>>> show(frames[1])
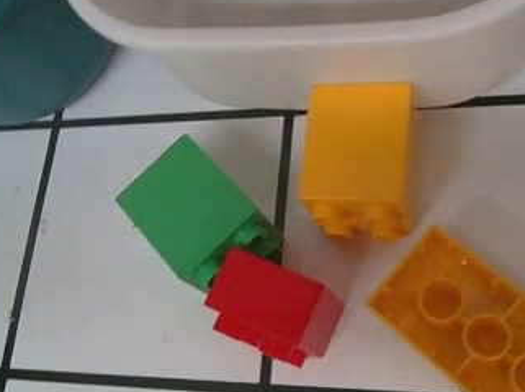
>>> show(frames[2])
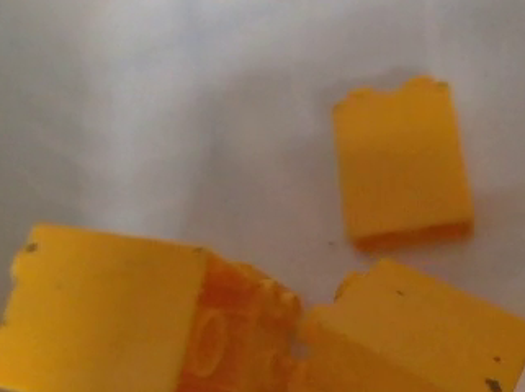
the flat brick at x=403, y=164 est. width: 3 centimeters
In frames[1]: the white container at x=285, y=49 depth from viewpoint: 17 centimeters
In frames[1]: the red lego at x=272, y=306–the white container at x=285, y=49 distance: 7 centimeters
